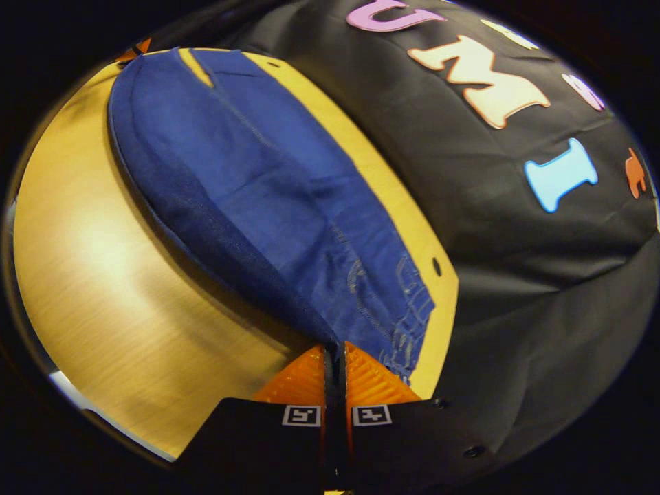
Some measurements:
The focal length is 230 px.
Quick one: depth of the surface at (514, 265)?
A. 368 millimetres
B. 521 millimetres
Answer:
B
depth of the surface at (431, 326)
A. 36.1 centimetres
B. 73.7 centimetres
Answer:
A
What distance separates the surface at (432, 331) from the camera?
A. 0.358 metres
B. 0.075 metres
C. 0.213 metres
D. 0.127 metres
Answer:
A
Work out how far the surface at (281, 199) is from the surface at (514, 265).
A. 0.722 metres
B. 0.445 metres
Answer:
A
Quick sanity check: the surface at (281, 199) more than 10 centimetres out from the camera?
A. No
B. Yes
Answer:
B
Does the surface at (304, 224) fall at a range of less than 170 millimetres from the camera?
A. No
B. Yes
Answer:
A
